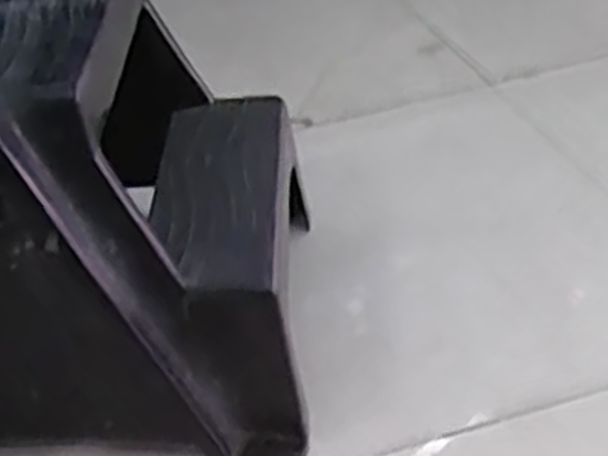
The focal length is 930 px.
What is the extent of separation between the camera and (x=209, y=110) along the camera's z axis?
1.089m

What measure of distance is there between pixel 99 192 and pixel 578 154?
76.4cm

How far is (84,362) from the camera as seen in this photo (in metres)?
0.858

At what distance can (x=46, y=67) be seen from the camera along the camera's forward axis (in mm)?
775

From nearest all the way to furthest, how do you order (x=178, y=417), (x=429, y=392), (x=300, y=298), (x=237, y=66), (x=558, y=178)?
(x=178, y=417), (x=429, y=392), (x=300, y=298), (x=558, y=178), (x=237, y=66)

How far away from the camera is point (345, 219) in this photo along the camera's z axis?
1215mm

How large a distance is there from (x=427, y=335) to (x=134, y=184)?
39.1 cm

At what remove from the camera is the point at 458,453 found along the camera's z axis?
37.05 inches

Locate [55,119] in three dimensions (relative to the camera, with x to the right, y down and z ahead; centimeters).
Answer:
(-20.2, -8.8, 74.5)

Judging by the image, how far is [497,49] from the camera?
2148mm

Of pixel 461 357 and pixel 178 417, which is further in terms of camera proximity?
pixel 461 357

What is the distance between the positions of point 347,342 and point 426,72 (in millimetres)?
642

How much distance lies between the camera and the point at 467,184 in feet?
4.126

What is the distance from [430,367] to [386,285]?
137 millimetres

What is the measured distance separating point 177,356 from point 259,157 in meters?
0.247

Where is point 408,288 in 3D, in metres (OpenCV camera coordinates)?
(0.122, 0.072, 1.127)

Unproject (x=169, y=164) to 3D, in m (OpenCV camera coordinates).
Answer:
(-0.148, -0.069, 1.018)

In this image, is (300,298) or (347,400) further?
(300,298)

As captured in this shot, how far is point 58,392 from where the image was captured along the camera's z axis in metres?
0.876

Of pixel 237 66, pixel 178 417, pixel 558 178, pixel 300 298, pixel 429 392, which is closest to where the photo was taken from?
pixel 178 417

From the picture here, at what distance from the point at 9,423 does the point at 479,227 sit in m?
0.618

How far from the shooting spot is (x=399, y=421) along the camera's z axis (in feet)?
3.175

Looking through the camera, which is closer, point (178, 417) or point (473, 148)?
point (178, 417)
